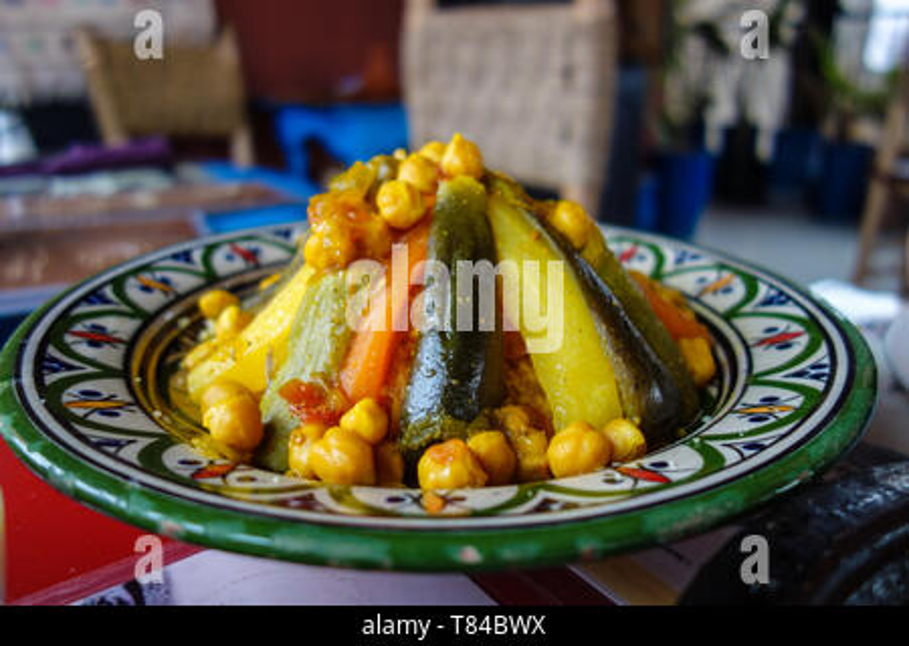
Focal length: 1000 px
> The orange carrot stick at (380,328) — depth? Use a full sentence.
The orange carrot stick at (380,328) is at a depth of 24.6cm.
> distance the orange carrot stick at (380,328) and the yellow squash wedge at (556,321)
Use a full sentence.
The real-world distance between the orange carrot stick at (380,328) and the yellow squash wedge at (556,321) is approximately 4.3cm.
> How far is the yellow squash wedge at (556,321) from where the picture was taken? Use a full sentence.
From the look of it, the yellow squash wedge at (556,321) is 24.7cm from the camera.
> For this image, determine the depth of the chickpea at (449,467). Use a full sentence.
The distance from the camera to the chickpea at (449,467) is 21.9cm.
